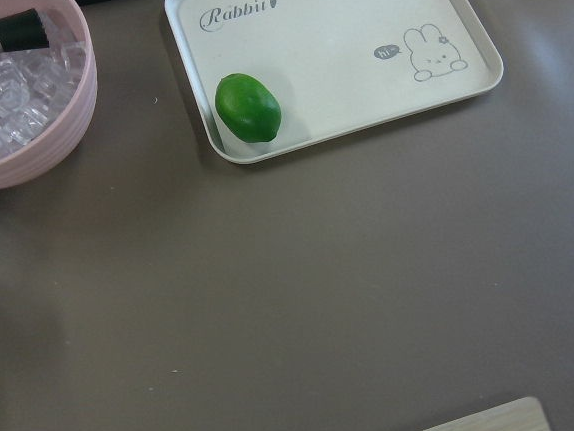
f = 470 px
the spot at 349,242 distance to camera (meters) = 0.414
the spot at 245,74 distance to camera (meters) = 0.423
the spot at 244,413 distance to camera (meters) = 0.364
the spot at 413,202 distance to camera (meters) = 0.429
the spot at 518,222 distance to camera (meters) = 0.427
